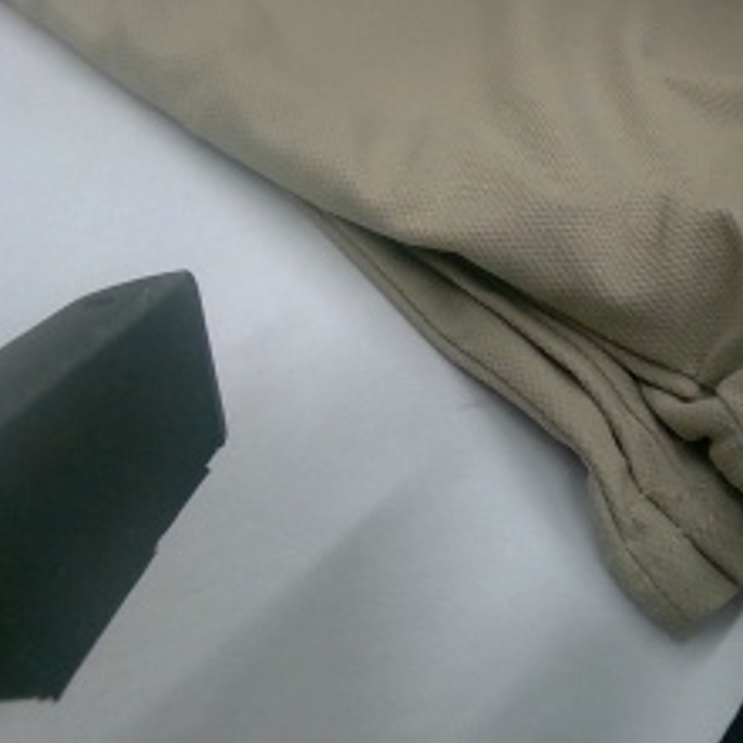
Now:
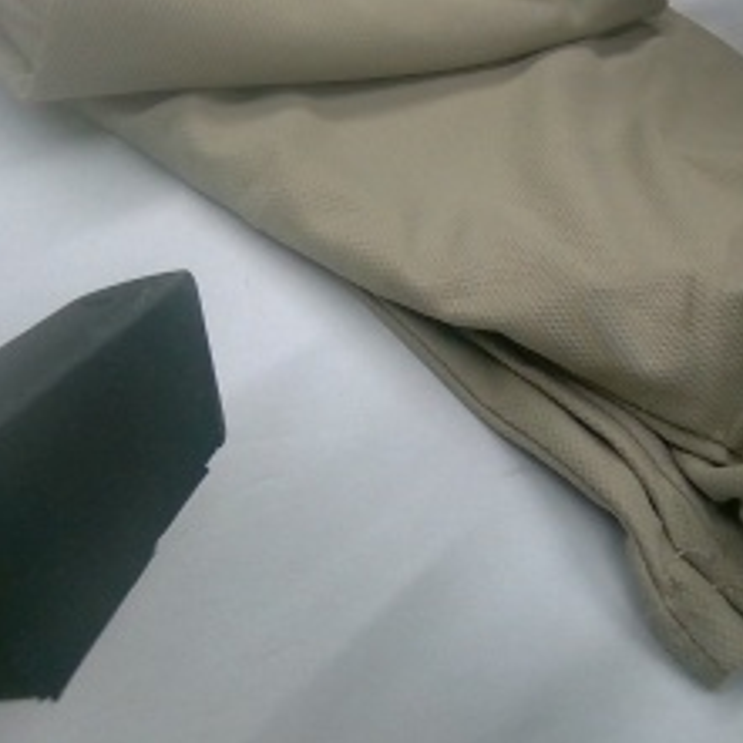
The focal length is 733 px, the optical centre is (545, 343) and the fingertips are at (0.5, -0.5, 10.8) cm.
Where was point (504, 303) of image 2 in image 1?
[462, 221]
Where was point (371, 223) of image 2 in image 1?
[320, 132]
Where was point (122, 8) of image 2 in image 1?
out of view
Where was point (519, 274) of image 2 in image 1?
[480, 190]
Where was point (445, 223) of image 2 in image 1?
[402, 134]
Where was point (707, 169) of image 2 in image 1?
[688, 91]
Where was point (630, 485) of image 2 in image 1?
[593, 420]
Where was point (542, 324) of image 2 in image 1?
[503, 244]
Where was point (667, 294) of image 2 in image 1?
[640, 215]
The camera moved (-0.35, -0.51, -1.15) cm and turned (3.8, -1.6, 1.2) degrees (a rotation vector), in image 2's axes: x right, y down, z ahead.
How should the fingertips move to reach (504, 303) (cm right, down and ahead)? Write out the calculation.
Match in image 1: (462, 221)
Lens distortion: small
Corrected for the turn = (462, 221) rotated by (-3.8, 1.6, -1.2) degrees = (481, 272)
Disparity in y = 272 - 303 = -31 px
Pixels from centre = 272 - 343 = -71 px
Depth = (focal length · move down - pixels from centre · move ahead) / disparity = (733 · (-0.51) - (-71) · (-1.15)) / (-31) = (-373.83 - 81.65) / (-31) = -455.48 / (-31) = 14.7 cm
Right of the camera = (x - centre x) · depth / focal length = (504 - 545) · 14.7 / 733 = -0.8 cm
Down from the camera = (y - centre y) · depth / focal length = (303 - 343) · 14.7 / 733 = -0.8 cm
Offset = (right, down, depth) - fingertips = (-0.8, -0.8, 14.7) - (0.5, -0.5, 10.8) = (-1.3, -0.3, 3.9) cm
If I closed now, would that point be between the fingertips? no
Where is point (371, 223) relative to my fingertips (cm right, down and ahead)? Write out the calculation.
Match in image 1: (320, 132)
Lens distortion: small
Corrected for the turn = (320, 132) rotated by (-3.8, 1.6, -1.2) degrees = (342, 190)
Disparity in y = 190 - 223 = -33 px
Pixels from centre = 190 - 343 = -153 px
Depth = (focal length · move down - pixels from centre · move ahead) / disparity = (733 · (-0.51) - (-153) · (-1.15)) / (-33) = (-373.83 - 175.95) / (-33) = -549.78 / (-33) = 16.7 cm
Right of the camera = (x - centre x) · depth / focal length = (371 - 545) · 16.7 / 733 = -4.0 cm
Down from the camera = (y - centre y) · depth / focal length = (223 - 343) · 16.7 / 733 = -2.7 cm
Offset = (right, down, depth) - fingertips = (-4.0, -2.7, 16.7) - (0.5, -0.5, 10.8) = (-4.5, -2.2, 5.9) cm
If I closed now, would that point be between the fingertips? no
